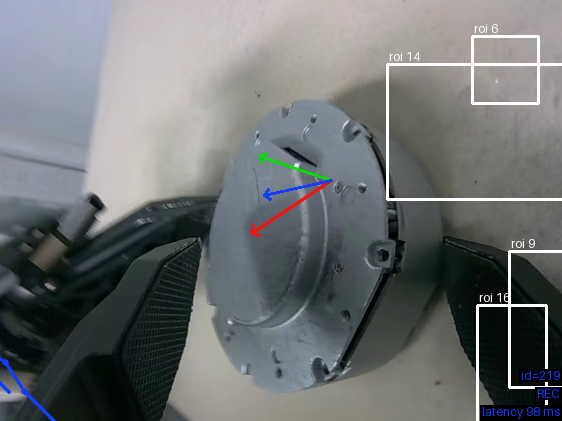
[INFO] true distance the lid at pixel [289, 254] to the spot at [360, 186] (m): 0.027
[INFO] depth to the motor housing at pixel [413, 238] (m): 0.082
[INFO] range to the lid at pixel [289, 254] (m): 0.096
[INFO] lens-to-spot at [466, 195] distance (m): 0.096
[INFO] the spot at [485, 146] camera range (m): 0.093
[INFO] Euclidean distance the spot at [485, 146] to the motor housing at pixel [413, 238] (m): 0.036
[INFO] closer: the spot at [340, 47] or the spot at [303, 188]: spot at [303, 188]
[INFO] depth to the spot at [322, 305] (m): 0.090
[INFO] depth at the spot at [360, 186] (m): 0.086
